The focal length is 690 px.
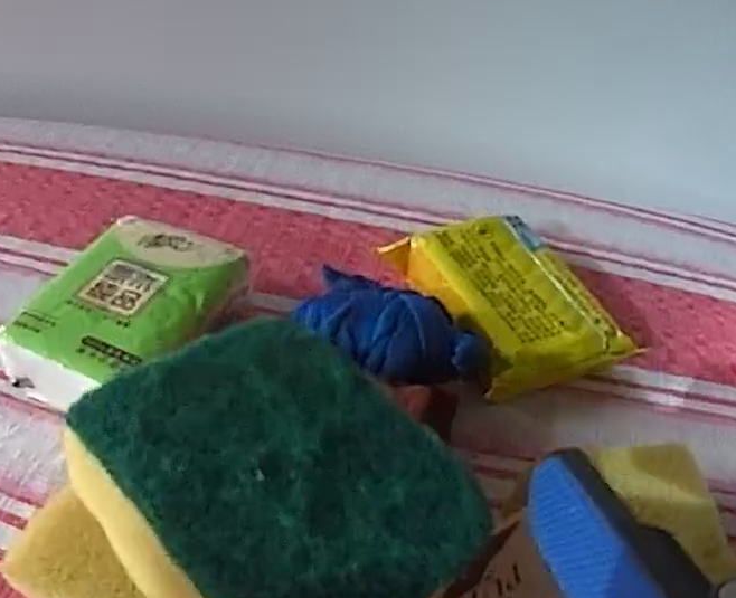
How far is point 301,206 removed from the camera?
0.302 m

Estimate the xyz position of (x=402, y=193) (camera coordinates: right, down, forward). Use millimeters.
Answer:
(16, -48, 318)

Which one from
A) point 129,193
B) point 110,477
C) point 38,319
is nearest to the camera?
point 110,477

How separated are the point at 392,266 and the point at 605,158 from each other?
0.429ft

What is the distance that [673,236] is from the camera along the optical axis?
316 mm

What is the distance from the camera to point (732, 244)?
31.7cm

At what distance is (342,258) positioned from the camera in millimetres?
276

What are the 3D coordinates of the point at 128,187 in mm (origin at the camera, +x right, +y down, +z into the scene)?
(-110, -51, 302)

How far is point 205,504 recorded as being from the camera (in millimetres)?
115

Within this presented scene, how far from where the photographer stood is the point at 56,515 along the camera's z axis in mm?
137

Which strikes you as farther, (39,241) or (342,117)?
(342,117)

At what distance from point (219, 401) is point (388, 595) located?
0.048 metres

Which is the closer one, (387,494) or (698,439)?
(387,494)

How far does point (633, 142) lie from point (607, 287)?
0.083m

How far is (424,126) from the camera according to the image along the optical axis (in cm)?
33.0

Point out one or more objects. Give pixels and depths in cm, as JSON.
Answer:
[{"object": "plain yellow sponge", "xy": [75, 579], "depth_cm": 12.8}]

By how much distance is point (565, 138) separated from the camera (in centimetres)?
31.9

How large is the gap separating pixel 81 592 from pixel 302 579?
0.052 m
